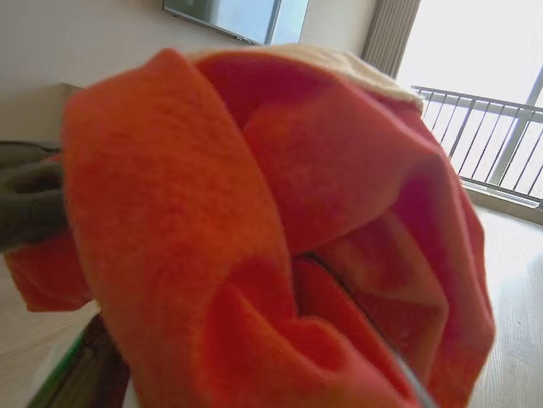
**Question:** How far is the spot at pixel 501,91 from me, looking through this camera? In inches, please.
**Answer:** ~121.5 in.

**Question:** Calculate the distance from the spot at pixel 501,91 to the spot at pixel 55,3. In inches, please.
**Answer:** ~135.3 in.

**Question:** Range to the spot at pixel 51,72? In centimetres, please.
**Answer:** ~126.3 cm.

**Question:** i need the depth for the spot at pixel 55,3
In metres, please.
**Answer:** ~1.189 m.

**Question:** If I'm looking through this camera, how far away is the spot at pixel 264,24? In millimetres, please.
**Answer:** ~2057 mm.

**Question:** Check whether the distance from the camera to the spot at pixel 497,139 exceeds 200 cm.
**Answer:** Yep.

